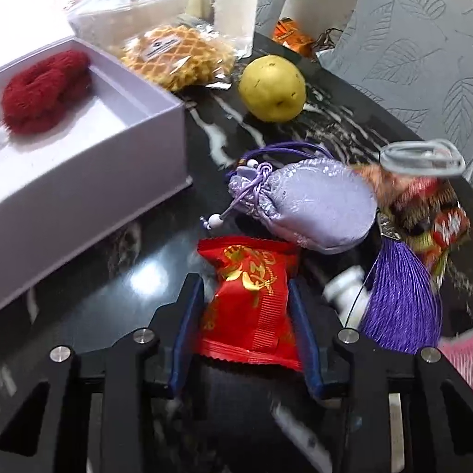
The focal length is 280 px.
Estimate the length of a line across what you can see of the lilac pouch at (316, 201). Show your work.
Physical size ≈ 7.6 cm
Opposite edges: (228, 182), (375, 215)
Apparent size = sqrt((375 - 228)^2 + (215 - 182)^2) = 151 px
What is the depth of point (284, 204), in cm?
12.8
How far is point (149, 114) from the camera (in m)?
0.166
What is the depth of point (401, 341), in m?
0.094
